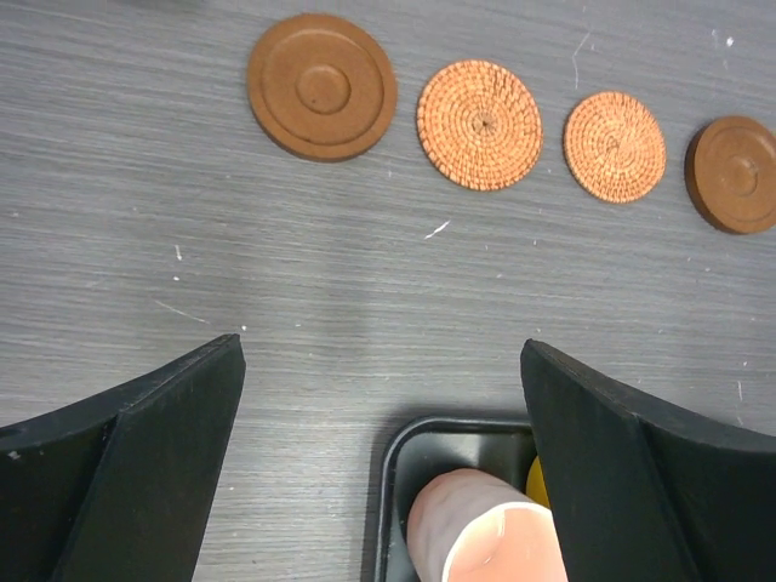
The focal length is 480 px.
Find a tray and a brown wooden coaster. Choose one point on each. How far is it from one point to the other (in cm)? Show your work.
Tray: at (434, 445), depth: about 35.0 cm
Brown wooden coaster: at (321, 81), depth: about 34.7 cm
Gap across the image: about 28.0 cm
Depth gap = 35.0 - 34.7 = 0.3 cm
Straight-line distance = sqrt(gap across the image^2 + depth gap^2) = sqrt(28.0^2 + 0.3^2) = 28.0 cm
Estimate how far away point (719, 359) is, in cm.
41.7
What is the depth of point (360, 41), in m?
0.352
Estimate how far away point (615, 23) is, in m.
0.423
